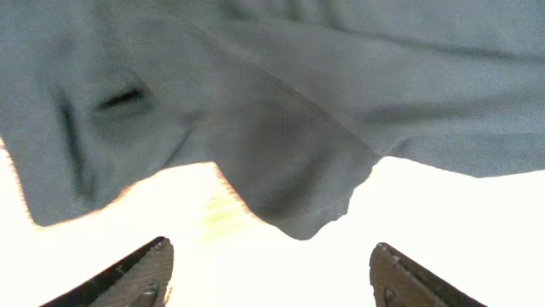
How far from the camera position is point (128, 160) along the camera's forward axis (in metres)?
0.20

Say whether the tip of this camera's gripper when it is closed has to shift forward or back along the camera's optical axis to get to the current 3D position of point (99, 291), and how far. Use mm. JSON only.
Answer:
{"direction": "back", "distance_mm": 36}

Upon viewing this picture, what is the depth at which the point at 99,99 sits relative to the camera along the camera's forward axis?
19.9 cm

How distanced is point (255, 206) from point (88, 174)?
130mm

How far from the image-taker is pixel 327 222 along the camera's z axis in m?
0.20

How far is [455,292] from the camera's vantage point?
0.199ft

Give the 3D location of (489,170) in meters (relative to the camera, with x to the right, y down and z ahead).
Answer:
(0.147, 0.011, 0.187)

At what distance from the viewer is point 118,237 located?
8.37 inches

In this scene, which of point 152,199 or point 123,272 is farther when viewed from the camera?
point 152,199

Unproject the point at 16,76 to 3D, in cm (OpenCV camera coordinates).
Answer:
(-18.8, -5.7, 20.1)

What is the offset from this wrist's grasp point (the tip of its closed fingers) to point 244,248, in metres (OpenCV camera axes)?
(-0.021, 0.037, 0.112)

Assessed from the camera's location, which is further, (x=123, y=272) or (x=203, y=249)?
(x=203, y=249)

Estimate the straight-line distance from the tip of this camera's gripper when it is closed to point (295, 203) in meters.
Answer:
0.10

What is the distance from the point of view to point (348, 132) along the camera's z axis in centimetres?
19.0

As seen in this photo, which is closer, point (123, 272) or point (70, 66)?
point (123, 272)

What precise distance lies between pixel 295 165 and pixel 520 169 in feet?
0.50

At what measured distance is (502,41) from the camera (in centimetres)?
17.7

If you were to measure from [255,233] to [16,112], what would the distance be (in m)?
0.20

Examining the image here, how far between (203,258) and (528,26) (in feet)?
0.89

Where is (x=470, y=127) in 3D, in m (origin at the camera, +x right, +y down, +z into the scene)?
(0.133, -0.018, 0.185)

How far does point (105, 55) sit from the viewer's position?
195 mm

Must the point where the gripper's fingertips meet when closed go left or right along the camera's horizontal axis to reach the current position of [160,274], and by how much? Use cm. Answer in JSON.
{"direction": "left", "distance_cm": 3.5}

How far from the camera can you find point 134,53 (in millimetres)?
193

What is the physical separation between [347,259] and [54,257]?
22.9 centimetres

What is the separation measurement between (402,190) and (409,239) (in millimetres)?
37
